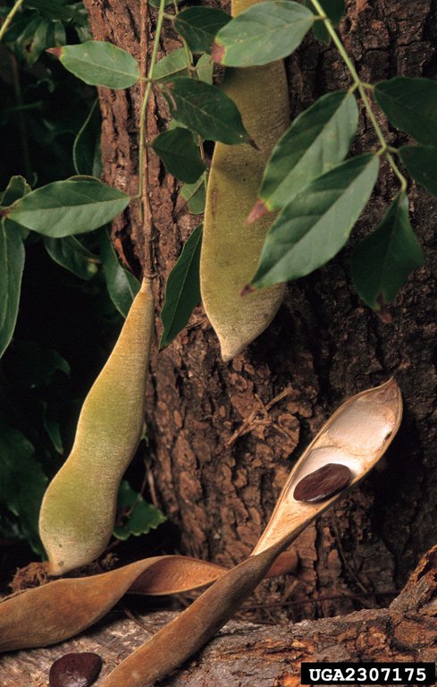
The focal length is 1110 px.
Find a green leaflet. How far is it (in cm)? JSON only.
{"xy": [317, 221], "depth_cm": 33.6}
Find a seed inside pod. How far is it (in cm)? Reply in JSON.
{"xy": [323, 483], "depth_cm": 43.3}
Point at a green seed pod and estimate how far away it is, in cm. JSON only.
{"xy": [101, 448], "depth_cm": 42.4}
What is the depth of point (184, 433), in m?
0.50
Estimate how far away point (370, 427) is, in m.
0.45
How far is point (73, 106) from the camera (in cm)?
53.8
